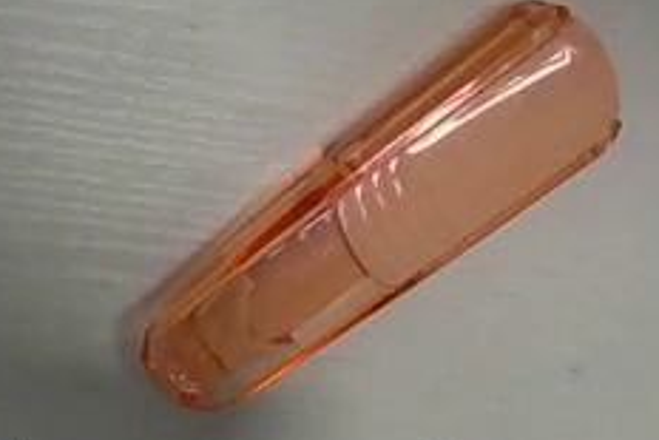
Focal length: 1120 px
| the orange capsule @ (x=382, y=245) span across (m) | 0.026 |
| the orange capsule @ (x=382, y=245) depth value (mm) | 170 |
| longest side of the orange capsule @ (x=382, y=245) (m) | 0.085 |
